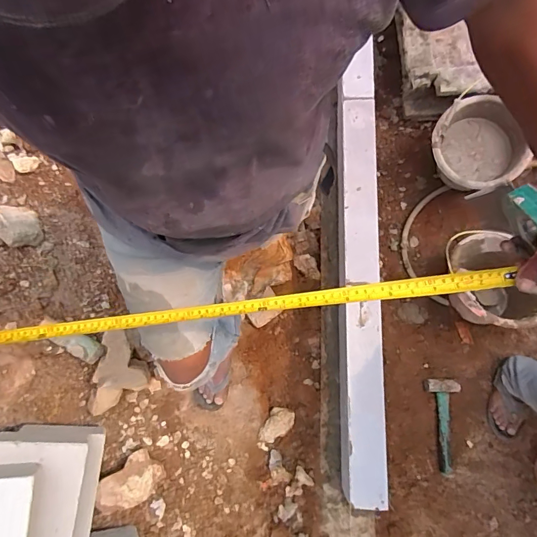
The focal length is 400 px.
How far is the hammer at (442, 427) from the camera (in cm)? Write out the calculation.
Edges: (443, 379), (443, 475)
Actual size across the line of sight ≈ 30.3 cm
Apparent size = 475 − 379 = 96 px
Distance from the camera = focal length × actual size / apparent size = 400 × 30.3 / 96 = 126.2 cm
